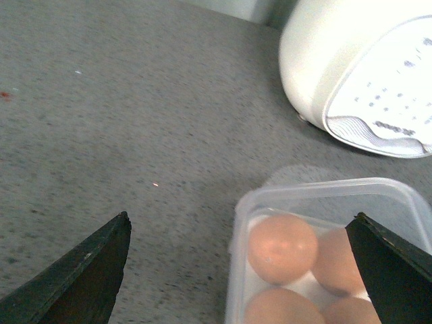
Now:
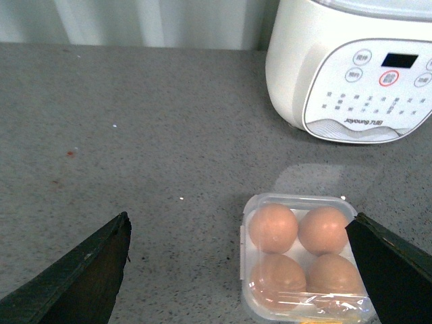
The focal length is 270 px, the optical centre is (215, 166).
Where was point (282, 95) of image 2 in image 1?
[302, 77]
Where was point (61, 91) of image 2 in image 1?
[10, 11]
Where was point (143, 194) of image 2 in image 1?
[102, 170]
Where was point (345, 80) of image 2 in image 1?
[394, 71]
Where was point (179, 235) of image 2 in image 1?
[146, 236]
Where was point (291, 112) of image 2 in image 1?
[309, 100]
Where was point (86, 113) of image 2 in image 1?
[41, 47]
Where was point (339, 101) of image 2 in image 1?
[377, 97]
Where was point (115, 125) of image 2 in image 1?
[78, 72]
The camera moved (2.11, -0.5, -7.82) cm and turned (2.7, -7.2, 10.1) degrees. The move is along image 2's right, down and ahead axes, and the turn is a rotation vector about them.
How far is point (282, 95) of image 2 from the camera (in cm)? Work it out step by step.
Same point in image 1: (302, 77)
Lens distortion: small
With the camera's turn undone = (302, 77) rotated by (-2.7, 7.2, -10.1) degrees = (323, 70)
Shift in x = 323 - 282 = 41 px
Pixels from centre = 323 - 215 = 108 px
Depth = (focal length × move right - pixels from centre × move ahead) / shift = (270 × 2.11 - 108 × (-7.82)) / 41 = (569.7 - (-844.56)) / 41 = 1414.26 / 41 = 34.5 cm
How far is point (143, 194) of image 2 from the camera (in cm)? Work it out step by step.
Same point in image 1: (102, 170)
Lens distortion: small
With the camera's turn undone = (102, 170) rotated by (-2.7, 7.2, -10.1) degrees = (143, 198)
Shift in y = 198 - 194 = 4 px, too small to triangulate
Estimated depth ≈ 30.3 cm
